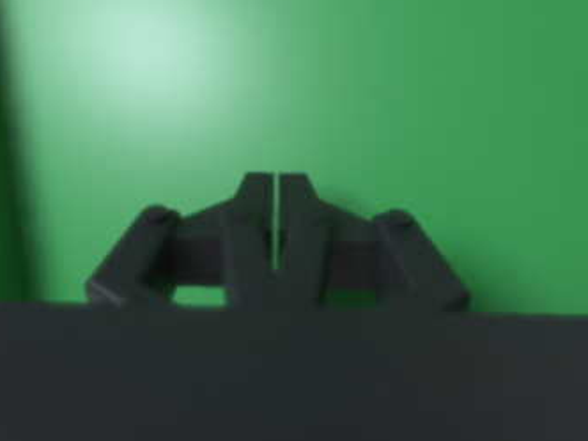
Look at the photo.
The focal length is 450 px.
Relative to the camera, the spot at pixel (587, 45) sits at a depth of 103mm.
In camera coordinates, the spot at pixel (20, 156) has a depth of 128mm.
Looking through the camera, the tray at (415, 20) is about 109mm away.
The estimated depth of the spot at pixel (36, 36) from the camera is 126mm.
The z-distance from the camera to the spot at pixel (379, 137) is 112mm.
